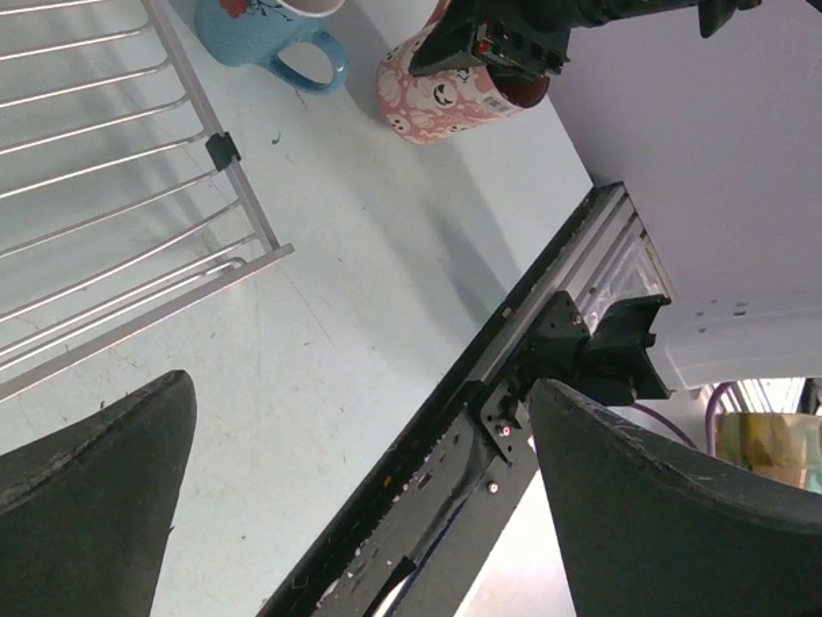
| forward distance from the jaw tips along the tool axis to the dish rack at pixel <25, 209> | 19.2 centimeters. |
| the dish rack at pixel <25, 209> left/right from fingers | Left: 20.2 centimeters. |
| the blue mug at pixel <249, 23> sideways correction | Left: 7.3 centimeters. |
| fingertip-to-speckled pink mug at pixel <453, 101> lateral offset | Right: 6.9 centimeters. |
| the speckled pink mug at pixel <453, 101> ahead of fingertips along the gripper's pointing direction | 32.7 centimeters. |
| end effector advance needed to reach the blue mug at pixel <249, 23> | 30.5 centimeters. |
